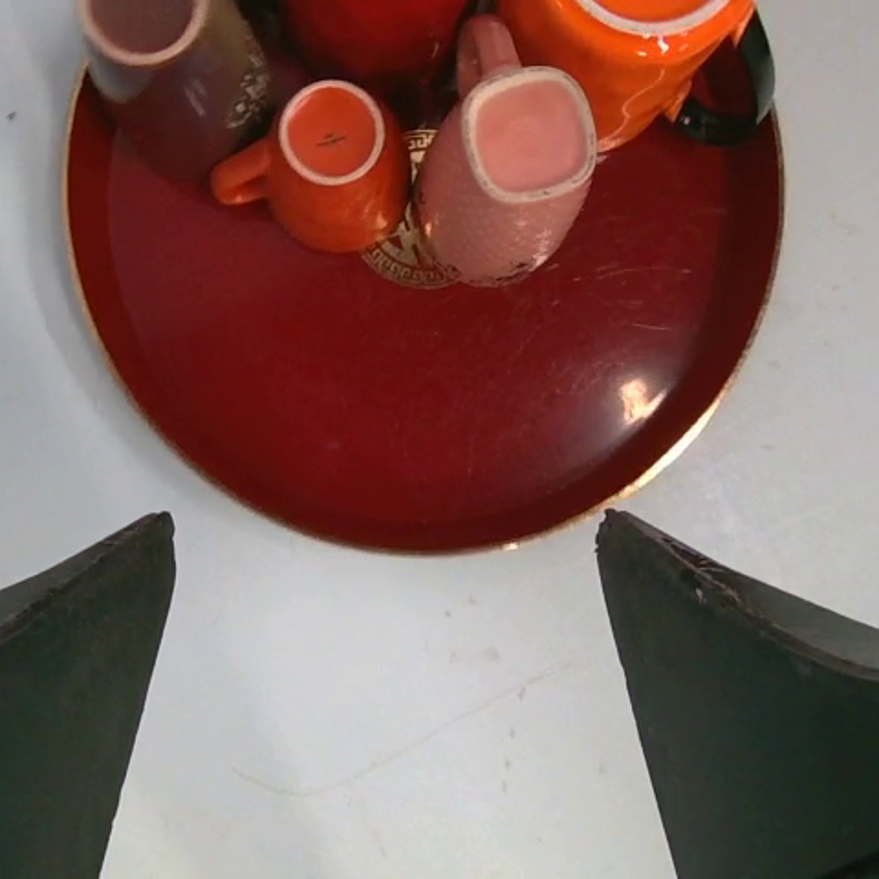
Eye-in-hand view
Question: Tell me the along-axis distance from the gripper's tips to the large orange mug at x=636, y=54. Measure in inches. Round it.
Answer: ~7 inches

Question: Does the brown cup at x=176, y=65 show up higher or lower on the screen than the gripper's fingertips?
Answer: higher

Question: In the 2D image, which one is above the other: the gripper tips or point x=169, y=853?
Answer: the gripper tips

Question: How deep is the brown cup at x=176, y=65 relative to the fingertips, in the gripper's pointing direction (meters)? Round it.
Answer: ~0.16 meters

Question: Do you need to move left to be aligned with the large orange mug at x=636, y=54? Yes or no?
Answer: no

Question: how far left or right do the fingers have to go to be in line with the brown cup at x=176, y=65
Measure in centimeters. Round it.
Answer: left: 7 centimeters

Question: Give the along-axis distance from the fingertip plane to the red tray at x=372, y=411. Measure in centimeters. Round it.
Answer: ~13 centimeters

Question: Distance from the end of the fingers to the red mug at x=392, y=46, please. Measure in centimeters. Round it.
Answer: ~21 centimeters

